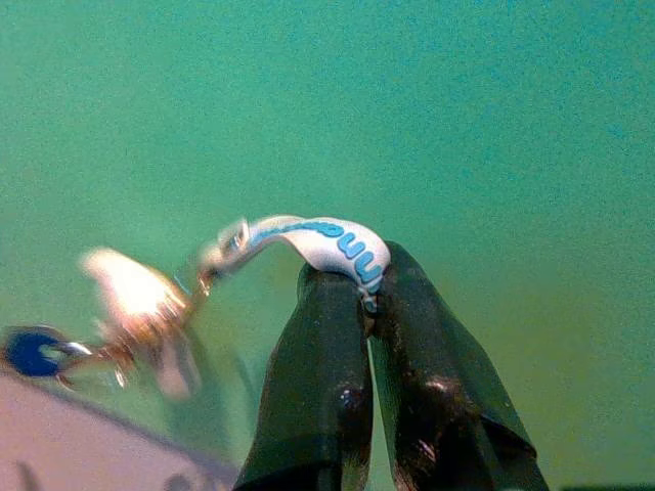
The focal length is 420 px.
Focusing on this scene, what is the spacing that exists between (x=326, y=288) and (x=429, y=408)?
2.7cm

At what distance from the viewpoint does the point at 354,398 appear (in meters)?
0.060

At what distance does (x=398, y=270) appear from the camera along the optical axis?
8.2cm

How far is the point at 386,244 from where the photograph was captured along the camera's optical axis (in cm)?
9.3

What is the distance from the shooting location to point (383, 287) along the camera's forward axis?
0.079m

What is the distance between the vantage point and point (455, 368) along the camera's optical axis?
6.3 centimetres

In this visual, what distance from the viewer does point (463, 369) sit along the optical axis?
0.063 metres

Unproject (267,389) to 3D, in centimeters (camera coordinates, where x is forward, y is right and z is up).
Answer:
(6.5, -0.9, -2.3)

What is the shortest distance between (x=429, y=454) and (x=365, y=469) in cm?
1.3

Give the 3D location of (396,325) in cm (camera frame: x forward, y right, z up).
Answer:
(7.0, 1.2, -1.4)

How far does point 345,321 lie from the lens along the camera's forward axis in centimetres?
7.1

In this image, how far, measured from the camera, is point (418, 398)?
6.2cm

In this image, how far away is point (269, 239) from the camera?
9.6cm

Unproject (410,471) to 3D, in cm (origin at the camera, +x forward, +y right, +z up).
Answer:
(6.6, 1.4, -3.7)

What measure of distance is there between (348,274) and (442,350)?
0.081ft

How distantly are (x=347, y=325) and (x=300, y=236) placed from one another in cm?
2.4
